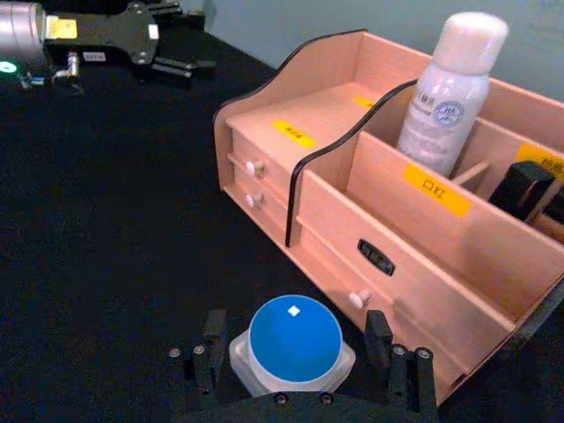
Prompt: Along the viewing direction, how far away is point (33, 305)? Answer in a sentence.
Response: The depth of point (33, 305) is 26.3 centimetres.

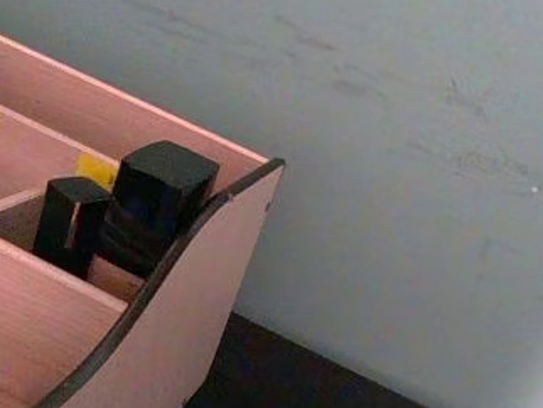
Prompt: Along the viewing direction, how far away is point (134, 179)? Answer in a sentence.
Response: The depth of point (134, 179) is 23.6 centimetres.

